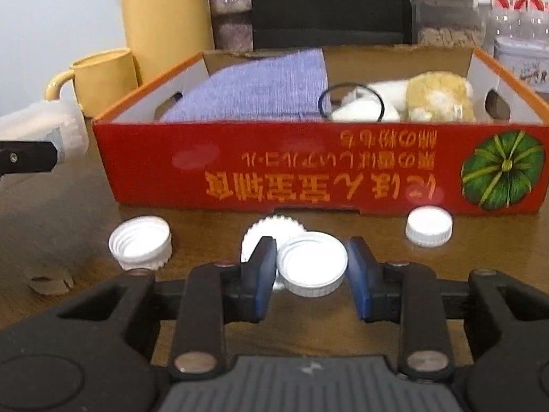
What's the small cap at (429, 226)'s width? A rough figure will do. I'd put it at 3 centimeters.
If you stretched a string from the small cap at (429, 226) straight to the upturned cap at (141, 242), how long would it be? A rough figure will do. About 18 centimeters, straight-line.
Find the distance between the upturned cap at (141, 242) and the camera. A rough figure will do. Roughly 22 centimeters from the viewpoint.
